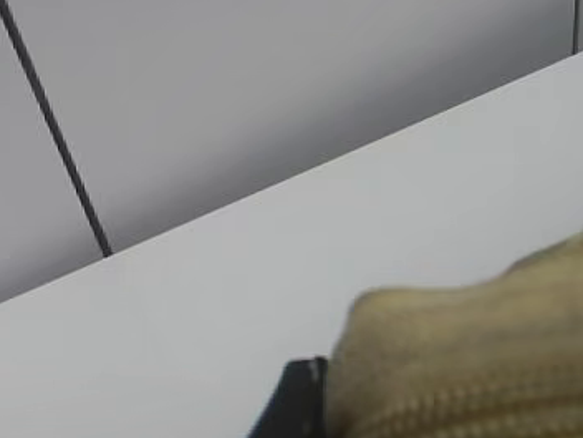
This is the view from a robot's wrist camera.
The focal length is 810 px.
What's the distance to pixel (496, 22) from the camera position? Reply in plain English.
The camera's distance to pixel (496, 22) comes out to 57.5 centimetres.

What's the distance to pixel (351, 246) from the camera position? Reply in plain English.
The camera's distance to pixel (351, 246) comes out to 44.3 centimetres.

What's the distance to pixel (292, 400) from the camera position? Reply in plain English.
The camera's distance to pixel (292, 400) comes out to 10.3 centimetres.

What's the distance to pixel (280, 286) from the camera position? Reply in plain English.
The camera's distance to pixel (280, 286) comes out to 43.0 centimetres.

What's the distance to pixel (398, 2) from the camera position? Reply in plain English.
The camera's distance to pixel (398, 2) comes out to 52.8 centimetres.

